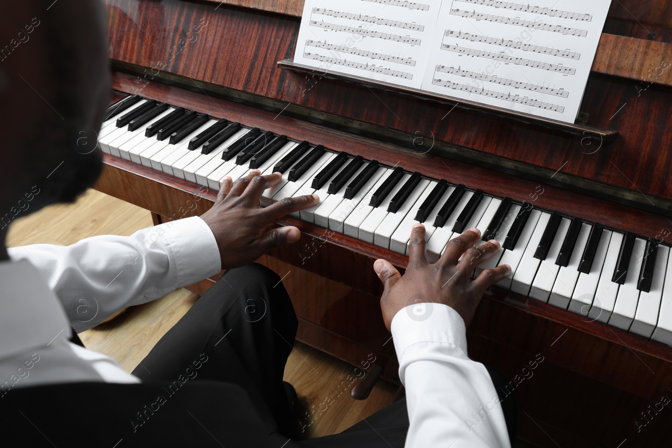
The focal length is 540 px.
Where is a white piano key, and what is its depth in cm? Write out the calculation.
Position in the image: (629, 289)
Edge pixels: (620, 328), (641, 238)
Apparent span = sqrt((641 - 620)**2 + (328 - 238)**2) = 92 px
Real span ~ 12.2 cm
Distance = focal length * real span / apparent span = 540 * 12.2 / 92 = 71.6 cm
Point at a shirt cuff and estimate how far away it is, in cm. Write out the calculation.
Position in the image: (427, 327)
Edge pixels: (389, 328), (465, 326)
Apparent span = sqrt((465 - 389)**2 + (328 - 326)**2) = 76 px
Real span ~ 9.8 cm
Distance = focal length * real span / apparent span = 540 * 9.8 / 76 = 69.6 cm
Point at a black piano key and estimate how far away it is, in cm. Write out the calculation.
Position in the image: (648, 266)
Edge pixels: (642, 290), (653, 238)
Apparent span = sqrt((653 - 642)**2 + (290 - 238)**2) = 53 px
Real span ~ 7.3 cm
Distance = focal length * real span / apparent span = 540 * 7.3 / 53 = 74.4 cm
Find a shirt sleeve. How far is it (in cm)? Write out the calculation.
Position in the image: (123, 268)
Edge pixels: (12, 258), (218, 248)
Apparent span = sqrt((218 - 12)**2 + (258 - 248)**2) = 206 px
Real span ~ 27.5 cm
Distance = focal length * real span / apparent span = 540 * 27.5 / 206 = 72.1 cm
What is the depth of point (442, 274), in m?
0.748
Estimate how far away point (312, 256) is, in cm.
89.6
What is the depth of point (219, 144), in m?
1.009
